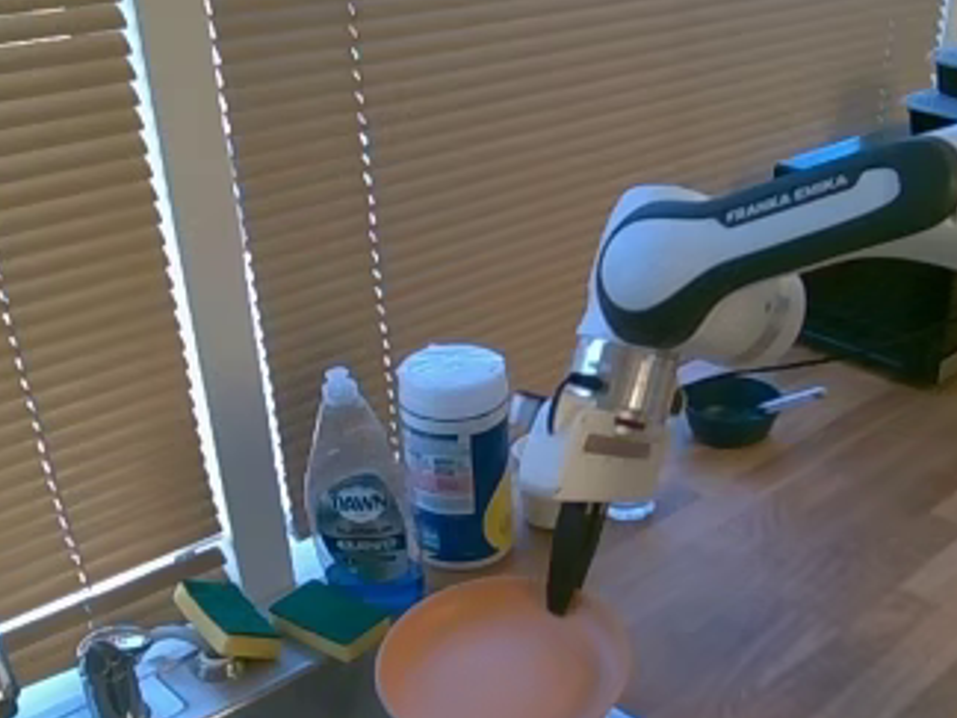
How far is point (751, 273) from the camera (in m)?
0.778
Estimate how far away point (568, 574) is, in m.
0.982
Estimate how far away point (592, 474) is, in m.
0.941
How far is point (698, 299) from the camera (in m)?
0.797
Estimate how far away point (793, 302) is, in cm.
88.9
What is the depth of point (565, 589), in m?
0.986
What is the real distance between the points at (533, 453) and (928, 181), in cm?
34.0
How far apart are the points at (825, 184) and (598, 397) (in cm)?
25.8
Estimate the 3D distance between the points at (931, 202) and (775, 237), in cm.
9.9
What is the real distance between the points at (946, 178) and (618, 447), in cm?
35.0
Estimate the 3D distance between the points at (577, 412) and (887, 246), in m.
0.258
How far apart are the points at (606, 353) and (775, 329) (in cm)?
13.4
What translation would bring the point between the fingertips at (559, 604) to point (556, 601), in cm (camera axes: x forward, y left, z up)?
-0.7, 0.3, 0.3
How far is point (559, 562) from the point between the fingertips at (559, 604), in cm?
3.9
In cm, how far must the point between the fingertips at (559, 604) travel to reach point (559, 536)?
6.1
